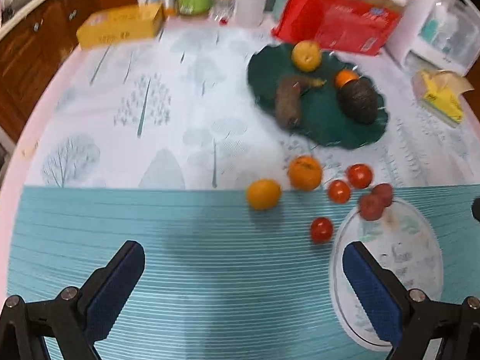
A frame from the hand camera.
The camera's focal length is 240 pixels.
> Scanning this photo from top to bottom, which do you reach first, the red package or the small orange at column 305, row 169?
the red package
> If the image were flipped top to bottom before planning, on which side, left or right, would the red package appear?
right
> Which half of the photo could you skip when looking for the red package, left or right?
left
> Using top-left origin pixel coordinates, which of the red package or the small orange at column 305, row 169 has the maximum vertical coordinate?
the small orange
